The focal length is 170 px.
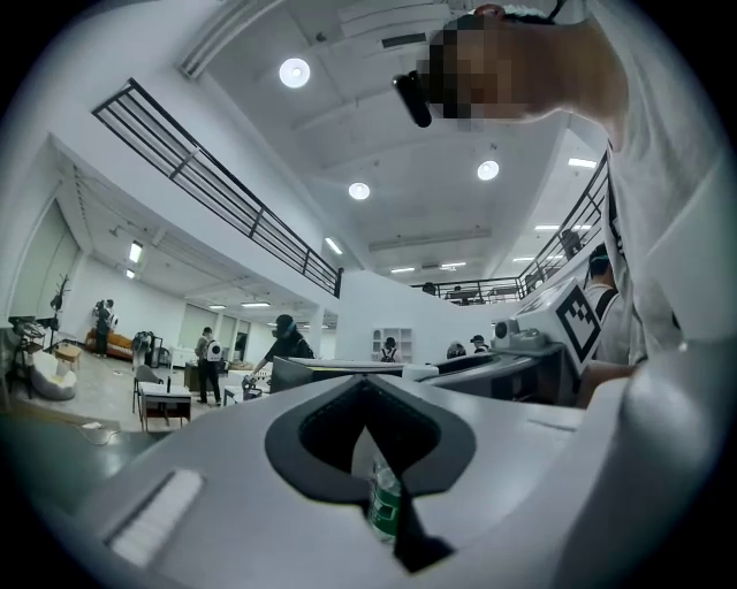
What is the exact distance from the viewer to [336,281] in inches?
214.12

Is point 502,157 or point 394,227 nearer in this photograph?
point 502,157

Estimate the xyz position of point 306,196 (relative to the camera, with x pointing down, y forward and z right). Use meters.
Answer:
(-2.486, 4.149, -1.503)

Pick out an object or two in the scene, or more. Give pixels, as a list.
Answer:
- green label [386,505]
- hall [209,358]

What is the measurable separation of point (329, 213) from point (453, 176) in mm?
3831

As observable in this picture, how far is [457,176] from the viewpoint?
4.081m

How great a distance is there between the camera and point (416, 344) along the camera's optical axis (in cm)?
406.0

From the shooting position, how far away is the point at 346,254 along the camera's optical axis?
23.055 ft

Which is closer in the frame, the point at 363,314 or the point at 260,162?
the point at 260,162

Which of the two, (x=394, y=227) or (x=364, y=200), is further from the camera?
(x=394, y=227)

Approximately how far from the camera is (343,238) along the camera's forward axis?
19.704 ft

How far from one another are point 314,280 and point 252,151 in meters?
3.405

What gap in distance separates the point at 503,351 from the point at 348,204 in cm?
612.4

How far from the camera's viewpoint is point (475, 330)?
382.5cm

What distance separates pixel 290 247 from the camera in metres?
3.755

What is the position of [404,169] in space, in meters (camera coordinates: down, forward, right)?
(-3.352, 4.198, 1.140)

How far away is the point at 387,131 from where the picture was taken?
10.778 feet

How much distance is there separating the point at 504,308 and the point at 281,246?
6655mm
